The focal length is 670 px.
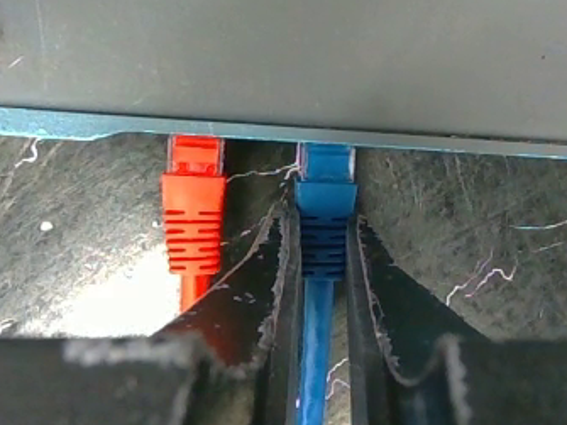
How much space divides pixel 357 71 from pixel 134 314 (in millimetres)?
85

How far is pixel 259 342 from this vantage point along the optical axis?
86 mm

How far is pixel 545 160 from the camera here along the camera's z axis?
6.47 inches

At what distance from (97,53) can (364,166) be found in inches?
2.89

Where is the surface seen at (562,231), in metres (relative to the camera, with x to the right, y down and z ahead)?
(0.072, 0.005, 0.168)

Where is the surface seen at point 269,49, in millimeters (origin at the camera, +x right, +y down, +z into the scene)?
(-2, -28, 114)

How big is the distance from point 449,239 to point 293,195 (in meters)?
0.045

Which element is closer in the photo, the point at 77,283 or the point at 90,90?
the point at 90,90

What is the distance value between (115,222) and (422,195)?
7.5cm

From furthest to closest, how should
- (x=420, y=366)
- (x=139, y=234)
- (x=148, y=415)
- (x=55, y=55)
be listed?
(x=139, y=234)
(x=55, y=55)
(x=420, y=366)
(x=148, y=415)

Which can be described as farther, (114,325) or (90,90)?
(114,325)

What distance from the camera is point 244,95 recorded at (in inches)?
4.54

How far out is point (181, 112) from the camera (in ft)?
0.378

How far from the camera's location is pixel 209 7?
0.368ft

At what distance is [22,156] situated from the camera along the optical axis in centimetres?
15.8

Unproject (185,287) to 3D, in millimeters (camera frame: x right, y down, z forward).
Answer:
(-21, 16, 148)

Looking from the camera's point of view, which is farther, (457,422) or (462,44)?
(462,44)

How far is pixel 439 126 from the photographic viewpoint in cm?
11.8

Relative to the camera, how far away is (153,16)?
0.112m

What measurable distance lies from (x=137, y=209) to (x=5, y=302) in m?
0.038

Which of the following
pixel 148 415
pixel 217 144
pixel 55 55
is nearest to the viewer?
pixel 148 415

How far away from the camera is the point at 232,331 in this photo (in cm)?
8.4

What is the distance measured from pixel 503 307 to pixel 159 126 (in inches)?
4.07
